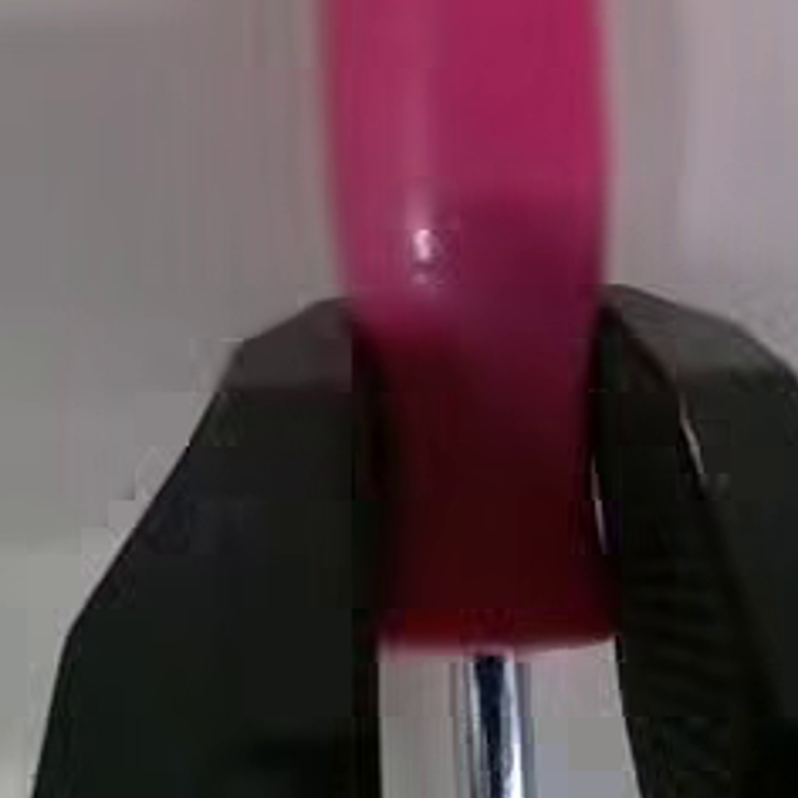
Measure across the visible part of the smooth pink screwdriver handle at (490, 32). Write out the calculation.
True span ≈ 1.9 cm
Edge pixels: (328, 39), (595, 28)
Span in pixels = √((595 − 328)² + (39 − 28)²) = 267 px
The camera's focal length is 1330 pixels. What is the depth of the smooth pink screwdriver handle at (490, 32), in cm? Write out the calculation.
Distance = focal length × true span ÷ span in pixels = 1330 × 1.9 ÷ 267 = 9.5 cm
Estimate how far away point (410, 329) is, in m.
0.090
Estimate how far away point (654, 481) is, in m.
0.078
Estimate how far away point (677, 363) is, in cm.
8.0
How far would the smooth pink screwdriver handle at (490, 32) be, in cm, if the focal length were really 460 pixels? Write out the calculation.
Distance = focal length × true span ÷ span in pixels = 460 × 1.9 ÷ 267 = 3.3 cm
